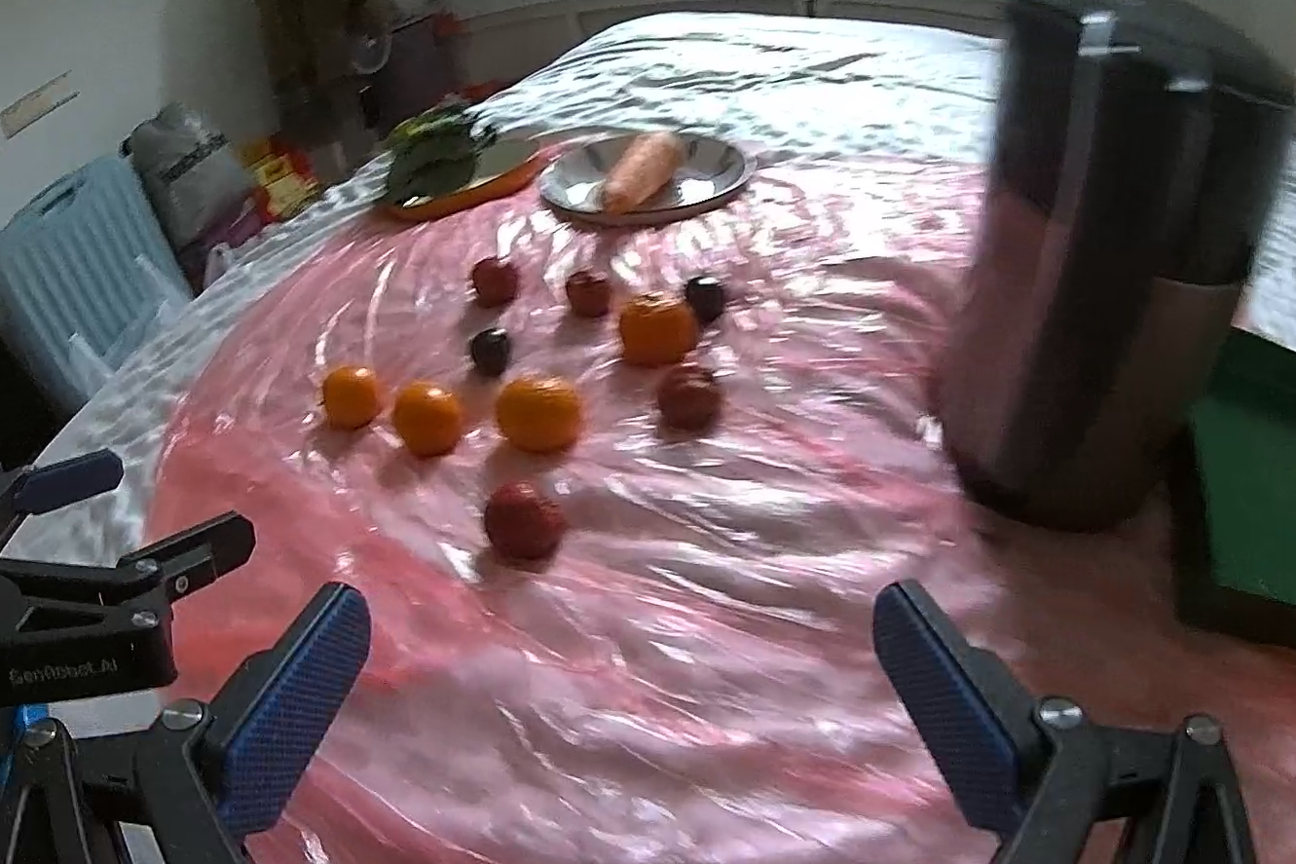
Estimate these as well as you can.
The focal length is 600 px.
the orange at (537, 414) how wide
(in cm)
About 4.4 centimetres.
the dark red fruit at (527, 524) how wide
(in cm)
About 3.6 centimetres.
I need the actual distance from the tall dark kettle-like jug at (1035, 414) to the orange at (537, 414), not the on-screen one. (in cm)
About 22.9 centimetres.
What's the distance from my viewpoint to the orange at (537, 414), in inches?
About 11.6 inches.
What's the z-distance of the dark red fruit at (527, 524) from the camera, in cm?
About 24.5 centimetres.
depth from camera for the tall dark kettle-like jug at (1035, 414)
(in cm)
About 20.2 centimetres.
